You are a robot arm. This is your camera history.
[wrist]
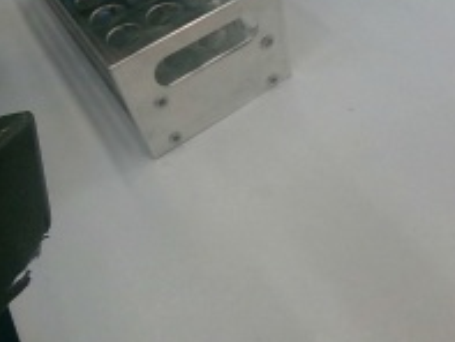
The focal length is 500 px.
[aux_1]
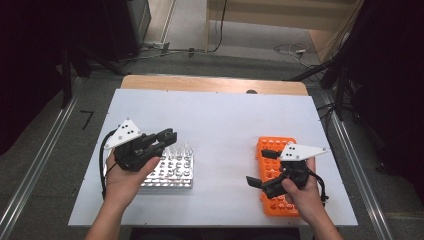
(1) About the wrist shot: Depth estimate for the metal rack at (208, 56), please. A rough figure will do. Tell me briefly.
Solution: About 27 centimetres from the camera.
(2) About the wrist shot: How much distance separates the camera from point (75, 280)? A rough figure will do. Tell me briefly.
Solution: 26 centimetres, roughly.
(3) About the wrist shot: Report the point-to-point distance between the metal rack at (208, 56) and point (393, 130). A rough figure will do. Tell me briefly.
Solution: About 11 centimetres apart.
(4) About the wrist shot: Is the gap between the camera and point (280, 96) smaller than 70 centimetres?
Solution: yes
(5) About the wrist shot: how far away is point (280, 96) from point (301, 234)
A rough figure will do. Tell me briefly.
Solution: roughly 10 centimetres
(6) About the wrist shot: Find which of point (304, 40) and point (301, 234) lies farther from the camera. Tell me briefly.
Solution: point (304, 40)
